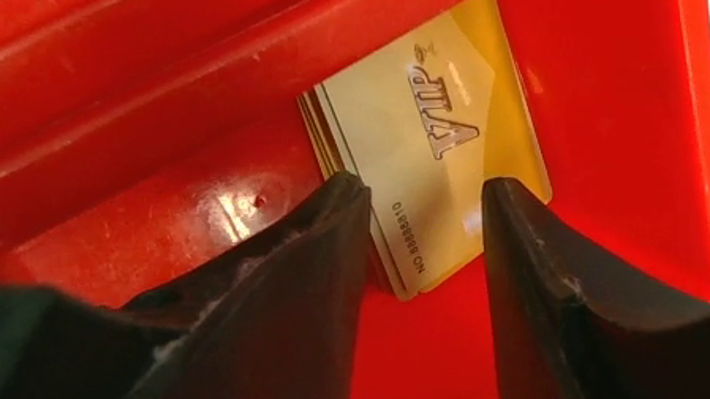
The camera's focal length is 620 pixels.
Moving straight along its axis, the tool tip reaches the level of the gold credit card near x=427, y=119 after 2 centimeters.
